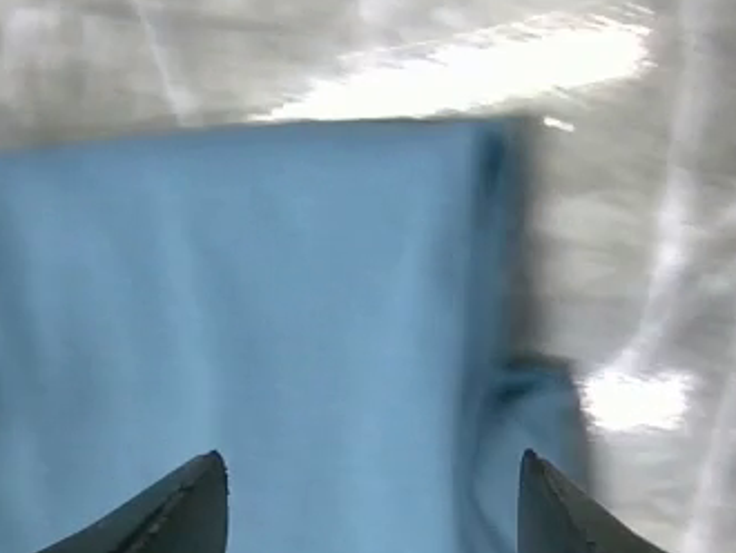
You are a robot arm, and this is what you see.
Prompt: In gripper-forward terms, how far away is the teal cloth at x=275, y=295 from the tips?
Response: The teal cloth at x=275, y=295 is 82mm ahead.

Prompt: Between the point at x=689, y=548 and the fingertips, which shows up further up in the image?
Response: The fingertips are further up in the image.

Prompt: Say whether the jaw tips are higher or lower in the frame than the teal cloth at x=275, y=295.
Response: In the frame, the jaw tips appear lower than the teal cloth at x=275, y=295.

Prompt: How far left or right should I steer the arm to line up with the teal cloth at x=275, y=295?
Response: 28mm to the left to line up with the teal cloth at x=275, y=295.

